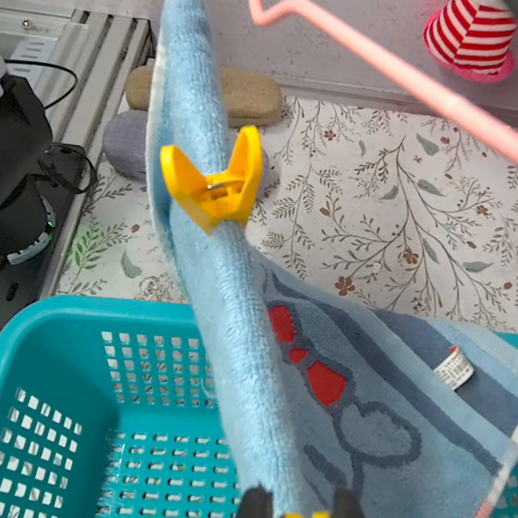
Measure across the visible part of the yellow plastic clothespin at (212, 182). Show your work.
Actual size ~ 2.6 cm
Edges: (170, 193), (263, 170)
Size in pixels = sqrt((263 - 170)**2 + (193 - 170)**2) = 96 px
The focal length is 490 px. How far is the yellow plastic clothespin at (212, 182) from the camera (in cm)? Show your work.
Distance from the camera = focal length * actual size / size in pixels = 490 * 2.6 / 96 = 13.3 cm
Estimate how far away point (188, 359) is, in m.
0.32
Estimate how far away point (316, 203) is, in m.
0.50
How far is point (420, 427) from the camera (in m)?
0.33
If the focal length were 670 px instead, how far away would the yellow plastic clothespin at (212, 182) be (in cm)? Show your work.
Distance from the camera = focal length * actual size / size in pixels = 670 * 2.6 / 96 = 18.1 cm
